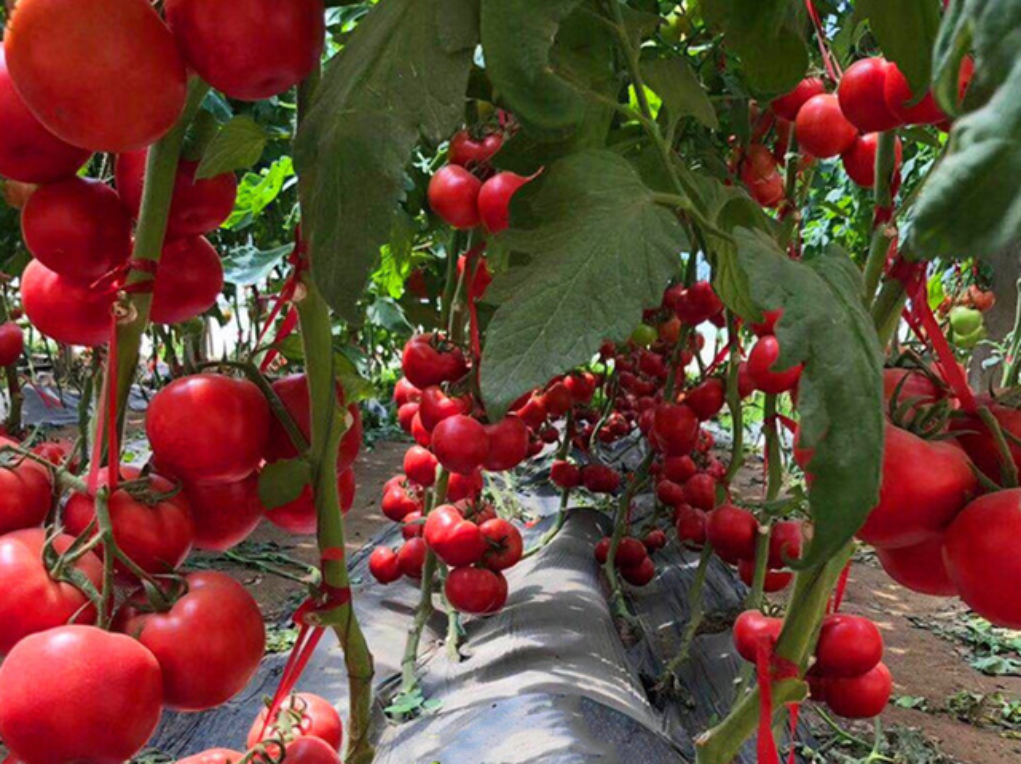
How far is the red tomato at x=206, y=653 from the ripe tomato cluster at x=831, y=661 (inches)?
About 24in.

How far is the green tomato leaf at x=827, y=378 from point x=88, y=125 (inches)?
About 15in.

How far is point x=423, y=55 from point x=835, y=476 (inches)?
About 11in.

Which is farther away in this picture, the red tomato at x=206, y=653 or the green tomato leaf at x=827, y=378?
The red tomato.

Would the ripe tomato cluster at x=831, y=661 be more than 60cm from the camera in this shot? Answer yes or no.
Yes.

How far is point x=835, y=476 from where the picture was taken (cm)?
About 59cm.

